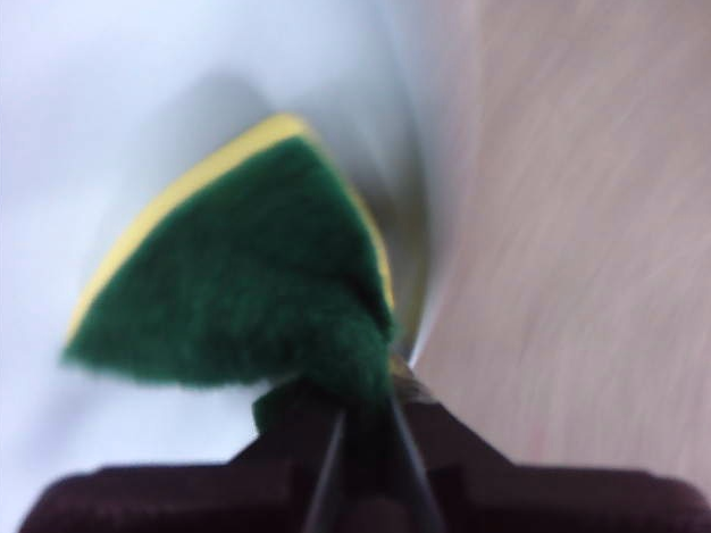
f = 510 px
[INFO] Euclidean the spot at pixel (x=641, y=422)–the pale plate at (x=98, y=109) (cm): 34.6
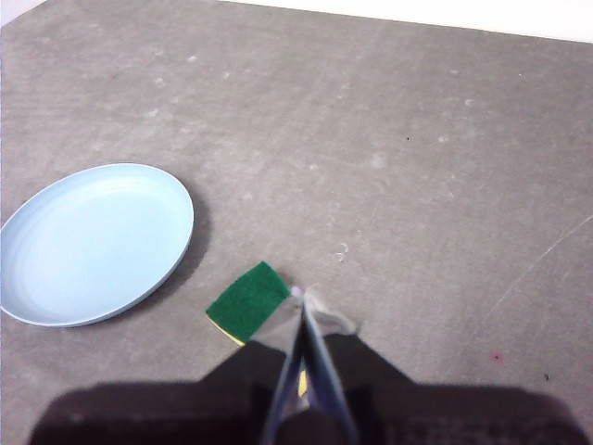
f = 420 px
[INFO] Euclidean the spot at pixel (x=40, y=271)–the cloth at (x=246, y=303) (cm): 23.0
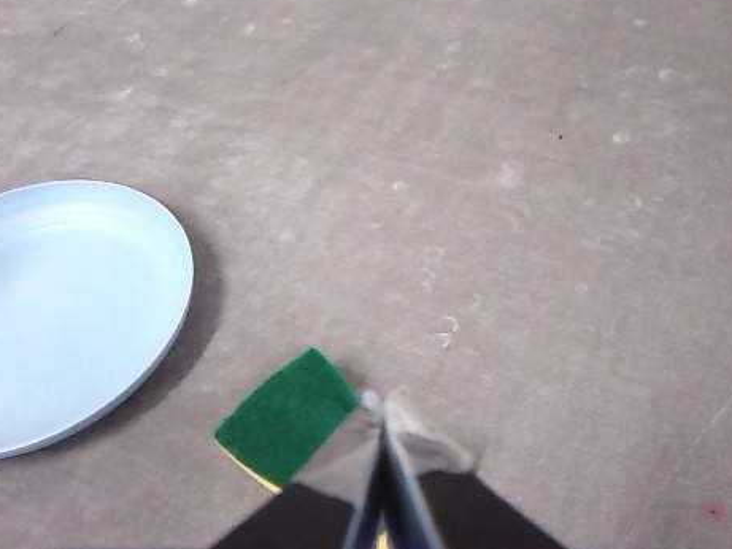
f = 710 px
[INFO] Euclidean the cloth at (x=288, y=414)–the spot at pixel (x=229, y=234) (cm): 17.3
